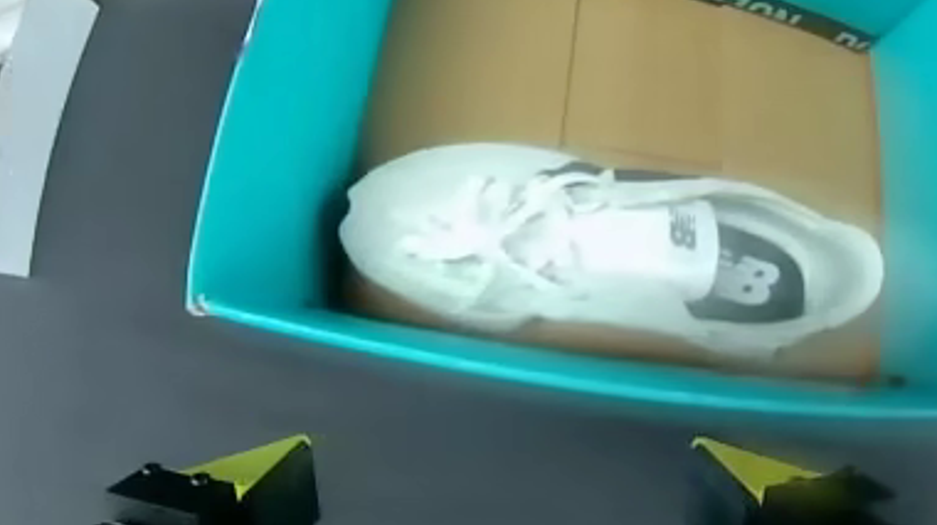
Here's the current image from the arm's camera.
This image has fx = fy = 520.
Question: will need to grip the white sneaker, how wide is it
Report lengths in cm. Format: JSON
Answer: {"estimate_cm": 7.4}

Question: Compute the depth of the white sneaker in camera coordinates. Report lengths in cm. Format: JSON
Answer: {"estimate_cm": 24.0}

